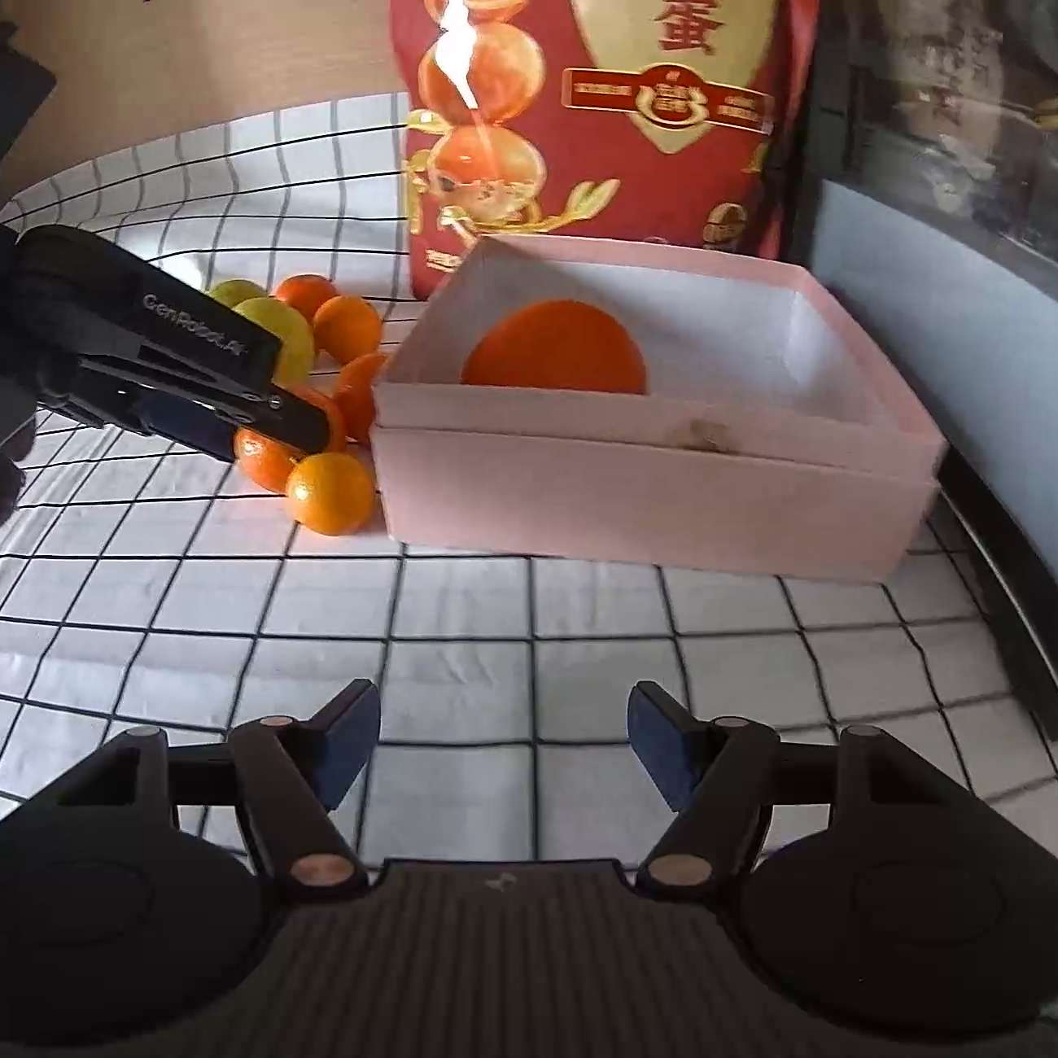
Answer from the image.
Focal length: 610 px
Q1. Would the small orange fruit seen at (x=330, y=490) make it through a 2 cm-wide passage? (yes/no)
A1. no

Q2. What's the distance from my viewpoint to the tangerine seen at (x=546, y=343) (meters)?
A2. 0.218 m

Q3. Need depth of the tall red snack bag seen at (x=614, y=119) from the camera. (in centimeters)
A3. 27.9 cm

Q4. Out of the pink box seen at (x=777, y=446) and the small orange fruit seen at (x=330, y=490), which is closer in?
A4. the pink box

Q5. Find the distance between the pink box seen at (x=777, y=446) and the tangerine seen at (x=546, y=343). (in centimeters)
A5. 9.2 cm

